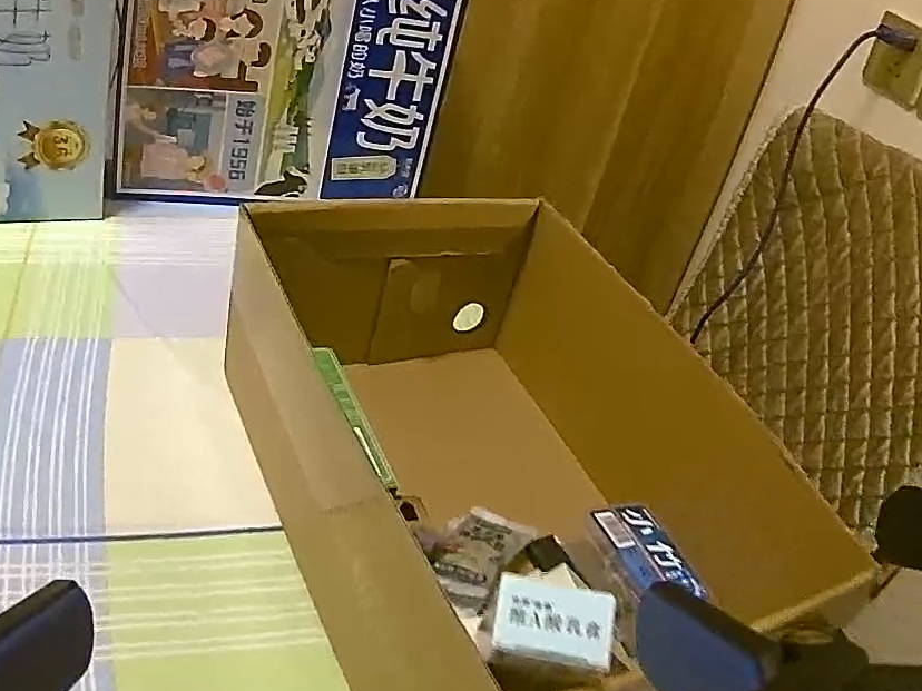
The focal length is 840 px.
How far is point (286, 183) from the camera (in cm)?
72.0
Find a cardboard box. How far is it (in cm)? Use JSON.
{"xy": [569, 401], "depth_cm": 54.9}
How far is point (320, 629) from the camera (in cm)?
41.4
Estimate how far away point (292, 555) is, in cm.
44.8
